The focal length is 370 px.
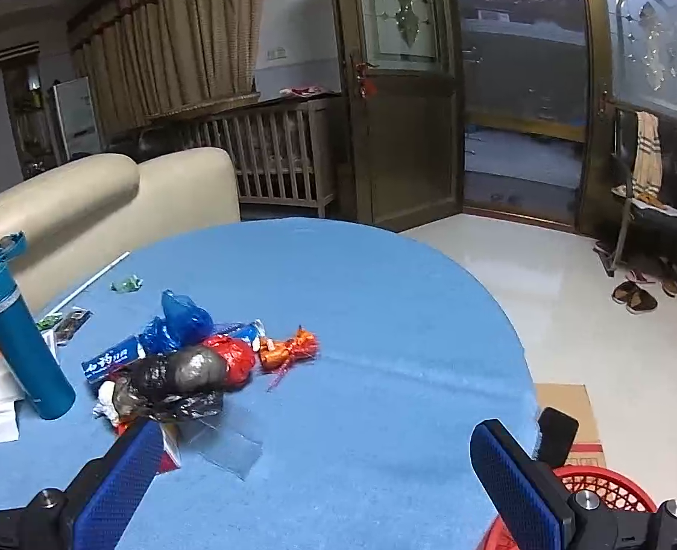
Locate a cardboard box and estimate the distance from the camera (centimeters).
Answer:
(576, 400), 54.8 centimeters

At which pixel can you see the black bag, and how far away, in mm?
(174, 377), 283 mm

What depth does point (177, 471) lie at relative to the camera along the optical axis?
284mm

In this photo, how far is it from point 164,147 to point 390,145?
1.92m

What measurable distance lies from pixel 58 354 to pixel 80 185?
0.46m

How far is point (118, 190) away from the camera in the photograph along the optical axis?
2.635ft

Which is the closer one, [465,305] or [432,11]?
[465,305]

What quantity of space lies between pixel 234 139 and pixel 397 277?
2248 mm

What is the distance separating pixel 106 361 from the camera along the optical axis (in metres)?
0.37

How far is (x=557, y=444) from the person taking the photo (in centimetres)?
46.8

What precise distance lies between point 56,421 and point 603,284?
93.17 inches

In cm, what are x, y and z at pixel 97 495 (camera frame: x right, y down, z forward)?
(-5.3, 4.8, 5.8)

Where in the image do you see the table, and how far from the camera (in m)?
(308, 517), 0.249 m

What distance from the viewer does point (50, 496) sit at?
0.170ft

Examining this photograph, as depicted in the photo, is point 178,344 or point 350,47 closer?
point 178,344

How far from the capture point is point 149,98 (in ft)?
10.26

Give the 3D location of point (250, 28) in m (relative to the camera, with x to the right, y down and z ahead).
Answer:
(-0.696, -2.126, 2.573)

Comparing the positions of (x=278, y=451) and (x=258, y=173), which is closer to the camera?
(x=278, y=451)

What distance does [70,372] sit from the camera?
15.83 inches

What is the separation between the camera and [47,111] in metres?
2.88
